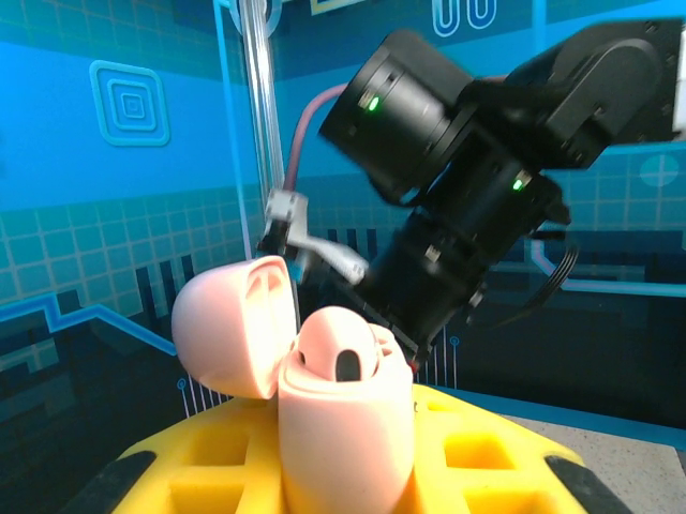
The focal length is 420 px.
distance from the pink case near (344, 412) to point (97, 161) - 63.6 cm
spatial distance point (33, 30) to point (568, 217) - 62.4 cm
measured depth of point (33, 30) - 50.3 cm
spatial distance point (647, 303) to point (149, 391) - 76.4 cm
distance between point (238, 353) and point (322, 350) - 1.5 cm
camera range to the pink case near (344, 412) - 5.7 cm
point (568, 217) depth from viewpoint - 23.3 cm
